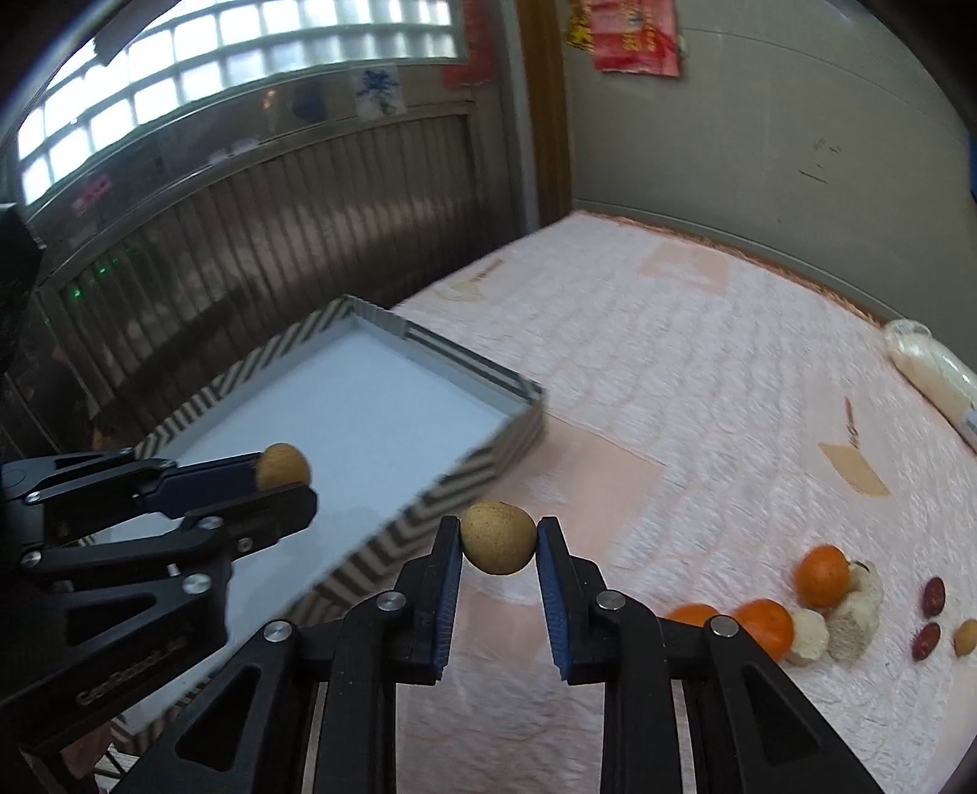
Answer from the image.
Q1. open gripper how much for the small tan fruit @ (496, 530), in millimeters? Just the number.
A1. 24

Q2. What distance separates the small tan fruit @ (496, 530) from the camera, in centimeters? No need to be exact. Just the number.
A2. 11

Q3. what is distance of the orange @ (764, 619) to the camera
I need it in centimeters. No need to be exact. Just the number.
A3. 11

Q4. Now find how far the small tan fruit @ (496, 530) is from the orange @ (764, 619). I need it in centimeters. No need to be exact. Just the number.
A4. 12

